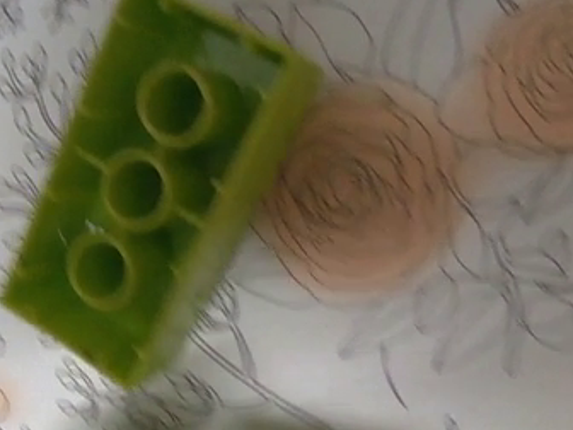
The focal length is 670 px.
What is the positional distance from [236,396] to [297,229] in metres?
0.04

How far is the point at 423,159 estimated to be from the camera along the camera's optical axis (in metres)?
0.12

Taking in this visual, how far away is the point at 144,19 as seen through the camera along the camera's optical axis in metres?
0.11

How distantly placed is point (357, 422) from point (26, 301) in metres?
0.07

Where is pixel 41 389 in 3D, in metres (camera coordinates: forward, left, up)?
(0.146, 0.055, -0.040)

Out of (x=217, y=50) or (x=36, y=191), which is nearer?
(x=217, y=50)

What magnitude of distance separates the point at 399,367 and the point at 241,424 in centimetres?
3.5

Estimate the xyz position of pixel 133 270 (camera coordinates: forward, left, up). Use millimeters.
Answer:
(113, 26, -10)

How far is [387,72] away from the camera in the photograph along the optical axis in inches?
4.71

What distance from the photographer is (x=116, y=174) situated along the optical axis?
11.3cm

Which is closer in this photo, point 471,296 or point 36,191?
point 471,296

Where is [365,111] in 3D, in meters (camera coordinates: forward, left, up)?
(0.121, -0.014, 0.018)

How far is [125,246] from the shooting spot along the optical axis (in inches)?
4.44

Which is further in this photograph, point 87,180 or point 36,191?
point 36,191

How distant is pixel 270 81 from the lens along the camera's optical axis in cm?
12.0

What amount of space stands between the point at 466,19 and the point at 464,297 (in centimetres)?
4.8

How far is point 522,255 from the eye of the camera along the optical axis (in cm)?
11.6

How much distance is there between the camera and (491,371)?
11.9cm

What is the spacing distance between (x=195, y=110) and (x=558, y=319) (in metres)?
0.07

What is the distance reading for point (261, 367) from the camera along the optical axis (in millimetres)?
131

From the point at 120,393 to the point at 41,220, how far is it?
0.04m
